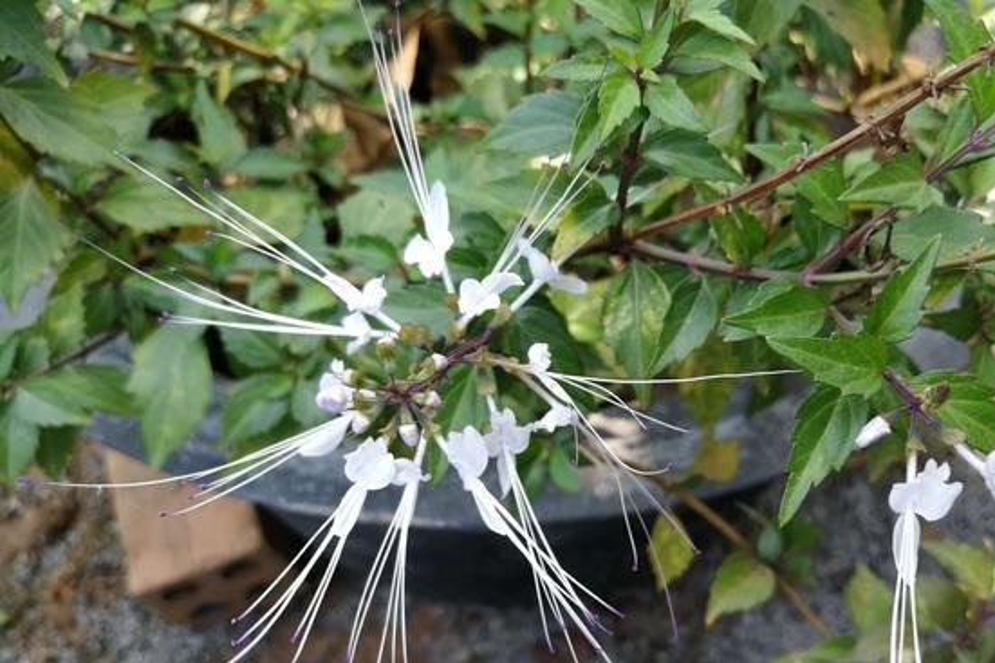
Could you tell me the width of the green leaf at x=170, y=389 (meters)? 0.025 metres
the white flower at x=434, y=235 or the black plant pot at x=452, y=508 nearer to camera the white flower
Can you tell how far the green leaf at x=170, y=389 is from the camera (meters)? 0.517 metres
